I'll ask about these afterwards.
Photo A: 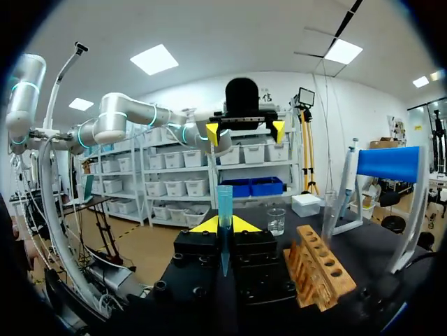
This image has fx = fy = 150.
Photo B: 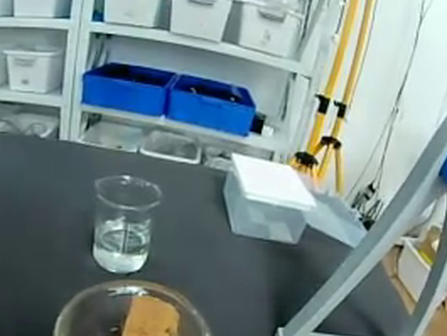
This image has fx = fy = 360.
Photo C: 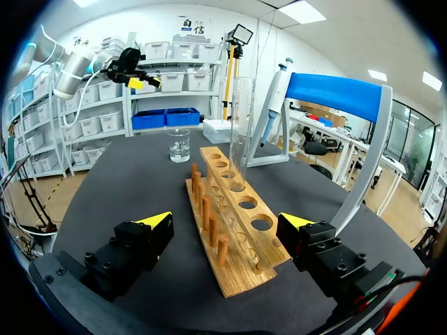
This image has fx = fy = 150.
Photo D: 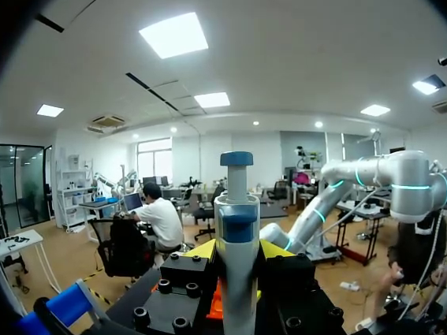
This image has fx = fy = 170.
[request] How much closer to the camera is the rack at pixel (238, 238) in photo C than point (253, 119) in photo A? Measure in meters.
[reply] 0.10
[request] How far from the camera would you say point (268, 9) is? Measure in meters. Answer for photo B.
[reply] 1.51
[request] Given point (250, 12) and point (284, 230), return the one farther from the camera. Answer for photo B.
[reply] point (250, 12)
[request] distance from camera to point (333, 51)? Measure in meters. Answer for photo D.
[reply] 1.30
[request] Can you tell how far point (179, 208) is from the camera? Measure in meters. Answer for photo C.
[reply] 0.25
